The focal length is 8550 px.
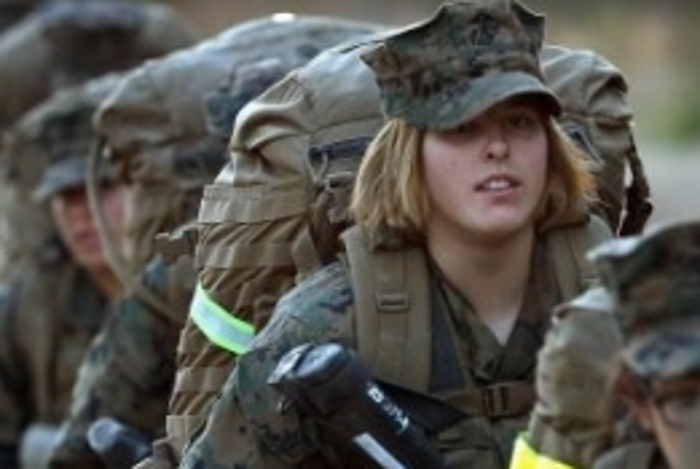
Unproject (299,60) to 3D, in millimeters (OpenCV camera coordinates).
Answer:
(-92, -315, 15456)

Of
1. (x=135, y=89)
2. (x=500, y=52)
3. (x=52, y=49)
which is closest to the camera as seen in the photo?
(x=500, y=52)

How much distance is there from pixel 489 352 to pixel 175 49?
733 centimetres

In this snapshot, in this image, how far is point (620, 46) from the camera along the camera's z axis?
2644 inches

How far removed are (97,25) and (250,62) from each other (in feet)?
16.7

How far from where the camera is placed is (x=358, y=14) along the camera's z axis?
78.8 m

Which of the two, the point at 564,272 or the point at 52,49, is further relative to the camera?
the point at 52,49

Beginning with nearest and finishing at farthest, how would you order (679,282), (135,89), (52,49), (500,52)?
(679,282)
(500,52)
(135,89)
(52,49)

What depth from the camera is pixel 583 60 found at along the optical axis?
14433mm

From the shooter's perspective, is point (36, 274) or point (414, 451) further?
point (36, 274)

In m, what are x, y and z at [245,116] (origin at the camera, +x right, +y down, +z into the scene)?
(-0.17, -0.19, 13.83)

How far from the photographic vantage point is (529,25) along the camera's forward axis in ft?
41.9

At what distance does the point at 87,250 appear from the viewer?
1820cm

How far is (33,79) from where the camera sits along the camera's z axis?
2120 cm

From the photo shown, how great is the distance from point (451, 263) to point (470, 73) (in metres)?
0.45

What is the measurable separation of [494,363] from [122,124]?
3.81m

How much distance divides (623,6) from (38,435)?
56098 millimetres

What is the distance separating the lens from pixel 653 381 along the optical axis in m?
9.87

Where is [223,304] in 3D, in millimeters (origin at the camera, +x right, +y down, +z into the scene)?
(-204, 113, 13858)

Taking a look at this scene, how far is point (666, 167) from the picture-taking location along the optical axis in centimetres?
5208

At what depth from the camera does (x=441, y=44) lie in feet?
40.5

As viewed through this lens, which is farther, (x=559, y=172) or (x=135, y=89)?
(x=135, y=89)

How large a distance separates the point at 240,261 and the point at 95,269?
15.0 ft
